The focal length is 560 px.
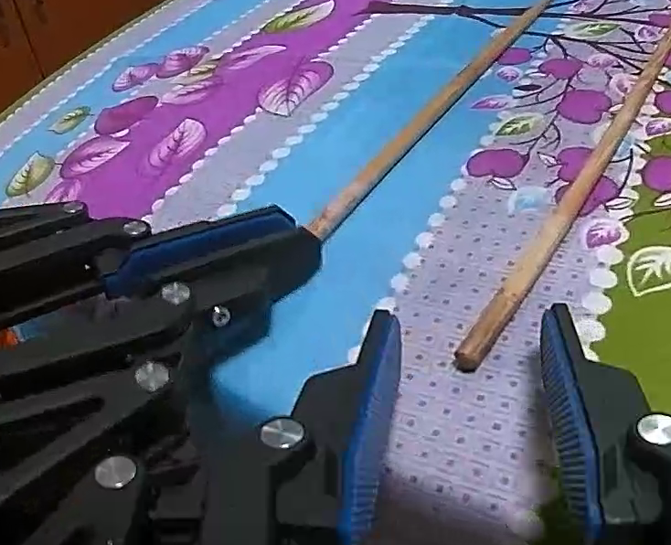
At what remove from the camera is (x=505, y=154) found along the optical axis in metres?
0.188

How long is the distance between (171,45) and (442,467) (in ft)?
1.174

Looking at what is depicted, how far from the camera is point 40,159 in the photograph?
11.75 inches

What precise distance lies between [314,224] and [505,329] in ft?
0.249

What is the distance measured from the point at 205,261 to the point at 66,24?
888 mm

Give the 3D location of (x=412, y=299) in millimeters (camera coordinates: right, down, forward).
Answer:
(21, 7, 154)

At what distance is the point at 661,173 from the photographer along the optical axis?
0.159 meters

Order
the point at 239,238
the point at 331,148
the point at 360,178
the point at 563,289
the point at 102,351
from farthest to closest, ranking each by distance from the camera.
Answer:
1. the point at 331,148
2. the point at 360,178
3. the point at 239,238
4. the point at 563,289
5. the point at 102,351

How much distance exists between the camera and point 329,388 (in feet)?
0.333

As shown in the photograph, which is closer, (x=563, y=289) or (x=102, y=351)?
(x=102, y=351)

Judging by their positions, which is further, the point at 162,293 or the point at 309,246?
the point at 309,246

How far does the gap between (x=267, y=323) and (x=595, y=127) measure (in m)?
0.134

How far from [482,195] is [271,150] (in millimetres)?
96

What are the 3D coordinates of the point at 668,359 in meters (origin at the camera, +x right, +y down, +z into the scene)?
(0.078, 0.023, 0.116)

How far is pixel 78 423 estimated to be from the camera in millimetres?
104

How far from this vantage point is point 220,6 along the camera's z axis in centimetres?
41.5

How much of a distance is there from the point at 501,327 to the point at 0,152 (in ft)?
1.153

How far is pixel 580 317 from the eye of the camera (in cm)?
13.4

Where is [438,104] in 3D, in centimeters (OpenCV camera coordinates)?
(4.1, -6.9, 22.1)

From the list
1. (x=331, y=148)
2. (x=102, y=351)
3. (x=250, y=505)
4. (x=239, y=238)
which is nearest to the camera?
(x=250, y=505)

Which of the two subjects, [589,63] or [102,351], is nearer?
[102,351]

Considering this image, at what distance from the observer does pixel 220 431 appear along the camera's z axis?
0.487 ft

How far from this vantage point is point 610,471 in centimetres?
7.1
